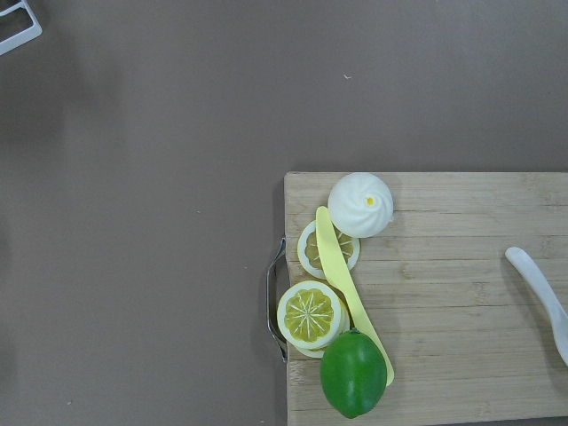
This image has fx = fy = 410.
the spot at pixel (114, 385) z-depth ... 37.4 centimetres.
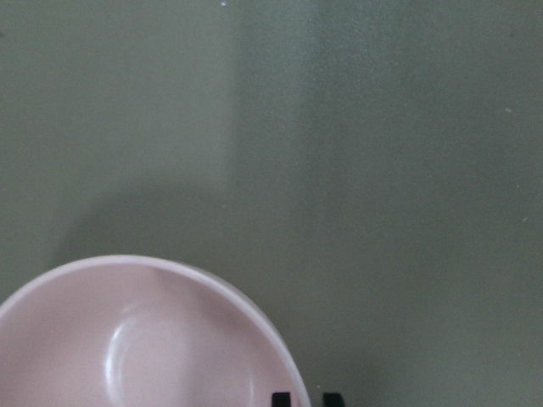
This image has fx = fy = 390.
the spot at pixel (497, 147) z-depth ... 17.8 centimetres.
